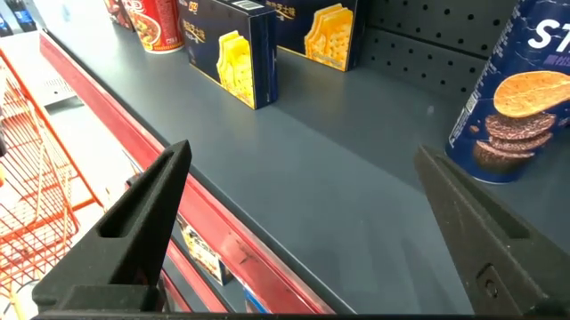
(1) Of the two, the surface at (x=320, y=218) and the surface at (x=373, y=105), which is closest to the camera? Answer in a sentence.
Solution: The surface at (x=320, y=218) sits closer.
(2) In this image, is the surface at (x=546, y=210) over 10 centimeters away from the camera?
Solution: yes
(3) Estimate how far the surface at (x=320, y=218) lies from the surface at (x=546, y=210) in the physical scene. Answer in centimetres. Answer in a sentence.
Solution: It's about 19.2 centimeters.
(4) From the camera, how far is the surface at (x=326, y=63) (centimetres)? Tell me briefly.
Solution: Estimated at 44.2 centimeters.
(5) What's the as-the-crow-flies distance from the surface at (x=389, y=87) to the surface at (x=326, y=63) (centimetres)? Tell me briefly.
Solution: 10.6 centimeters
